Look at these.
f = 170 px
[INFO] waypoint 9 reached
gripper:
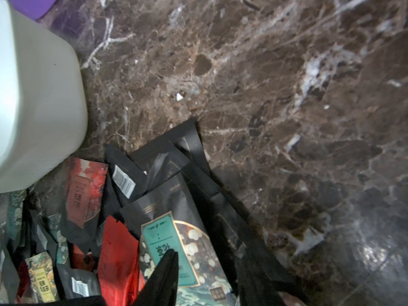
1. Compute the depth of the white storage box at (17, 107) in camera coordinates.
about 14.6cm
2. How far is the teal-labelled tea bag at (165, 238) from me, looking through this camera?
about 12.6cm
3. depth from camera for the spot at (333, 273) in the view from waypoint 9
about 9.3cm
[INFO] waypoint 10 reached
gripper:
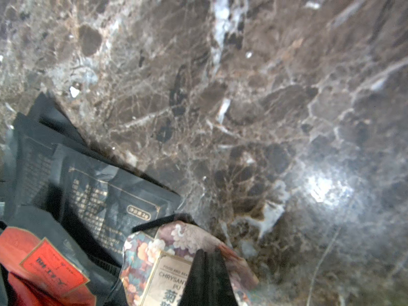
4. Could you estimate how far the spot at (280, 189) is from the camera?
about 8.2cm
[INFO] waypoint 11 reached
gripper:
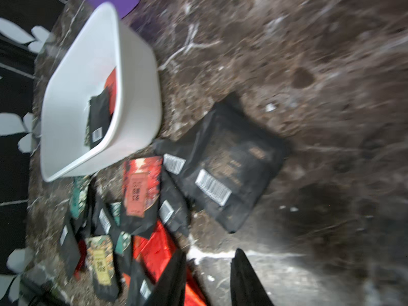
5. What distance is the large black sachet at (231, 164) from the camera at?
about 15.4cm
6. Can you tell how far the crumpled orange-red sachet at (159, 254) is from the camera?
about 18.3cm
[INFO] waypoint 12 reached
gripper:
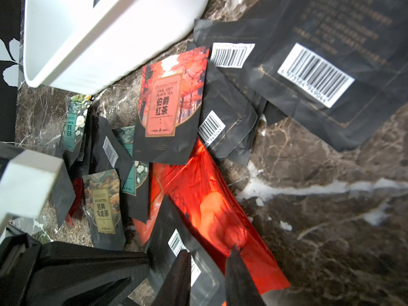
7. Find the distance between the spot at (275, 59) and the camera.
about 10.6cm
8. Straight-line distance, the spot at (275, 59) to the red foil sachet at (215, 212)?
about 9.6cm
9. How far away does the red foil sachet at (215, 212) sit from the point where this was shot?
about 11.1cm
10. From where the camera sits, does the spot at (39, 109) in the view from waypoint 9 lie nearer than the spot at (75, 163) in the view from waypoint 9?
yes
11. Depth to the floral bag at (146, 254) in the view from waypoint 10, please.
about 9.8cm
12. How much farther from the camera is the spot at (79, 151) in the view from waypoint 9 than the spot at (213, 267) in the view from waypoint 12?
11.2cm
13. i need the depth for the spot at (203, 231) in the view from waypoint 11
about 17.2cm
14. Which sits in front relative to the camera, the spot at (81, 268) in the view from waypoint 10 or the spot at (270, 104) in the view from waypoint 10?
the spot at (270, 104) in the view from waypoint 10
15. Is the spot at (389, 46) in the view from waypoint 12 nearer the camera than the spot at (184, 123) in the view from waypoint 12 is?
yes
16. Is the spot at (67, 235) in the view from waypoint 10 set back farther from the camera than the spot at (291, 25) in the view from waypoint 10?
yes
